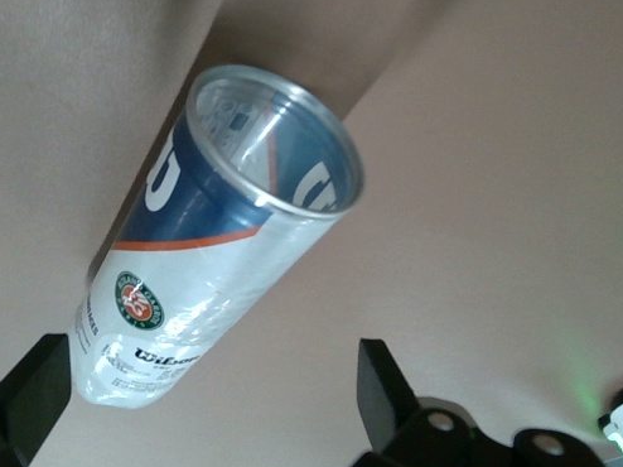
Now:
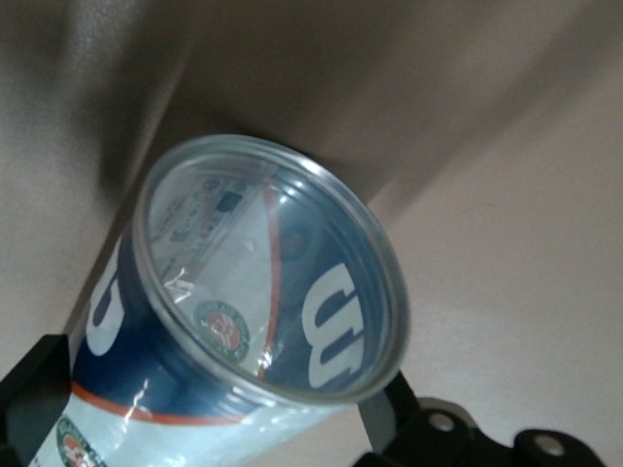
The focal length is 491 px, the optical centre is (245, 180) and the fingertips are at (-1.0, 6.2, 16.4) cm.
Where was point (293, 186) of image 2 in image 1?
[283, 106]
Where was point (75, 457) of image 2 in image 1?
[131, 302]
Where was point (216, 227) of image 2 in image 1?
[229, 142]
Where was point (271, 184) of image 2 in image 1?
[269, 107]
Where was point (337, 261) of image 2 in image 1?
[316, 160]
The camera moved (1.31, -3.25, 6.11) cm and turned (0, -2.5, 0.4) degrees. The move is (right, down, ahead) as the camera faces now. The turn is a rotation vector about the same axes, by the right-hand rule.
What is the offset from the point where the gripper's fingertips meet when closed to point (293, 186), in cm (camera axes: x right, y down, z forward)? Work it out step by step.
In image 1: (283, 106)
Lens distortion: small
With the camera's turn undone = (283, 106) rotated by (0, 2.5, -0.4) degrees = (304, 105)
Parallax in y = 105 - 186 = -81 px
Pixels from centre = 105 - 180 = -75 px
Depth = (focal length * move down - pixels from centre * move ahead) / parallax = (491 * (-3.25) - (-75) * 6.11) / (-81) = (-1595.75 - (-458.25)) / (-81) = -1137.5 / (-81) = 14.0 cm
Right of the camera = (x - centre x) * depth / focal length = (293 - 245) * 14.0 / 491 = 1.4 cm
Down from the camera = (y - centre y) * depth / focal length = (186 - 180) * 14.0 / 491 = 0.2 cm
Offset = (right, down, depth) - fingertips = (1.4, 0.2, 14.0) - (-1.0, 6.2, 16.4) = (2.4, -6.0, -2.4) cm
If I closed now, would that point be between the fingertips? no
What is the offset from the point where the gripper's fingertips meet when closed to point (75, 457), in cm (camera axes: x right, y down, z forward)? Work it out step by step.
In image 1: (131, 302)
Lens distortion: small
With the camera's turn undone = (131, 302) rotated by (0, 2.5, -0.4) degrees = (154, 302)
Parallax in y = 302 - 457 = -155 px
Pixels from centre = 302 - 180 = 122 px
Depth = (focal length * move down - pixels from centre * move ahead) / parallax = (491 * (-3.25) - 122 * 6.11) / (-155) = (-1595.75 - 745.42) / (-155) = -2341.17 / (-155) = 15.1 cm
Right of the camera = (x - centre x) * depth / focal length = (75 - 245) * 15.1 / 491 = -5.2 cm
Down from the camera = (y - centre y) * depth / focal length = (457 - 180) * 15.1 / 491 = 8.5 cm
Offset = (right, down, depth) - fingertips = (-5.2, 8.5, 15.1) - (-1.0, 6.2, 16.4) = (-4.2, 2.3, -1.3) cm
If I closed now, would that point be between the fingertips? no
